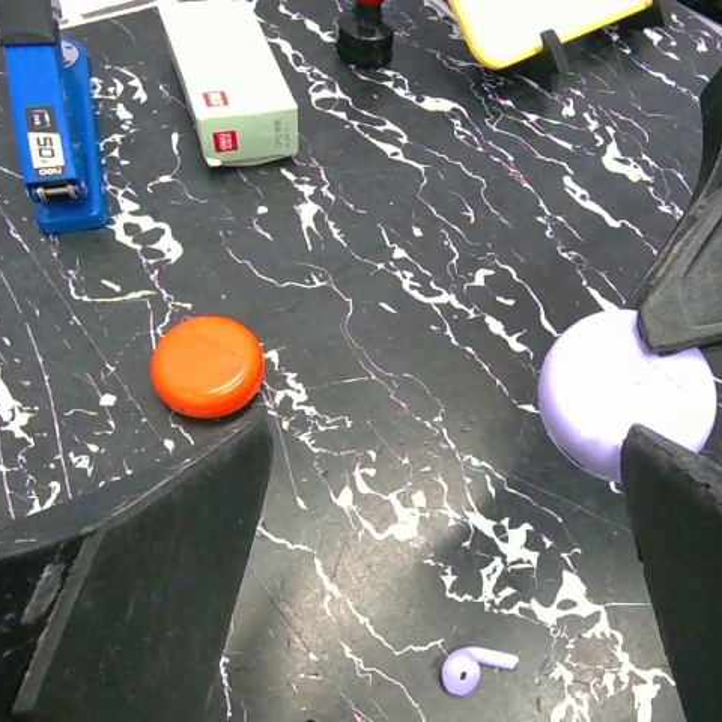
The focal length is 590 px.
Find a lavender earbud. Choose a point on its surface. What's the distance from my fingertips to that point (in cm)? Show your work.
Where the fingertips would meet: at (442, 440), depth ≈ 14.9 cm
Lavender earbud: at (462, 668), depth ≈ 23.3 cm
Forward = object depth − fingertip depth = 23.3 − 14.9 = 8.4 cm
Right of the fingertips ≈ 0.7 cm
Down from the fingertips ≈ 10.2 cm
Straight-line distance = √(forward² + right² + down²) = √(8.4² + 0.7² + 10.2²) = 13.2 cm
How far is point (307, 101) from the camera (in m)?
0.391
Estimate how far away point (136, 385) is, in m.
0.274
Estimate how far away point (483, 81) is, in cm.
44.0
